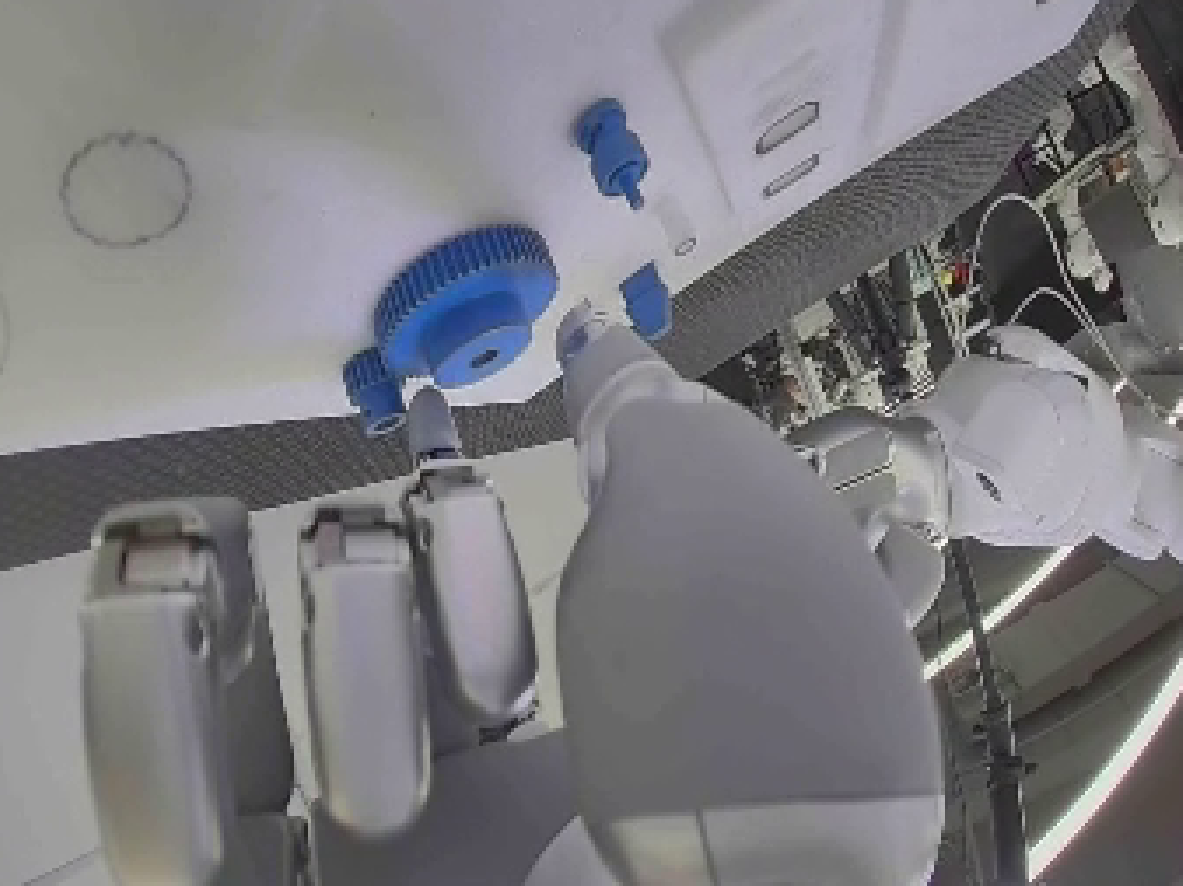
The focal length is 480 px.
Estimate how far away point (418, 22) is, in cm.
6.2
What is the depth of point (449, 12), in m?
0.063
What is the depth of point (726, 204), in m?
0.175
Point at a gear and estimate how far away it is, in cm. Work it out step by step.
Position in the image: (460, 302)
Opposite edges: (376, 353), (555, 264)
Apparent span = √((555 − 376)² + (353 − 264)²) = 200 px
True span ≈ 5.7 cm
Distance = focal length × true span ÷ apparent span = 480 × 5.7 ÷ 200 = 13.7 cm
